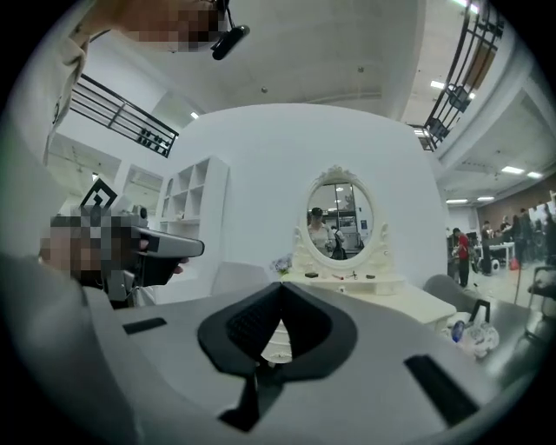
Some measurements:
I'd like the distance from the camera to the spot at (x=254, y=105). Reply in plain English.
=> Roughly 1517 mm from the viewpoint.
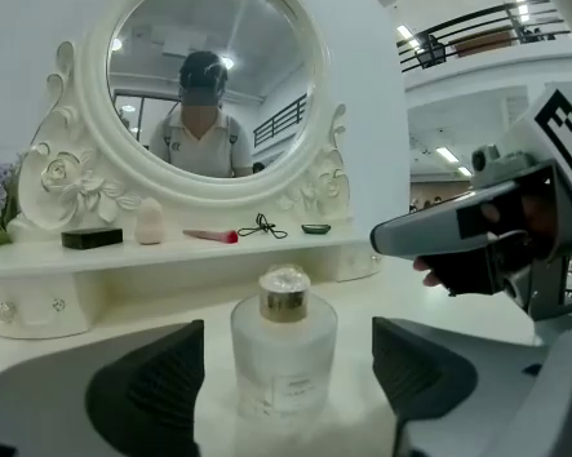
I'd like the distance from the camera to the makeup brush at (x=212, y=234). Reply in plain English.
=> Roughly 256 mm from the viewpoint.
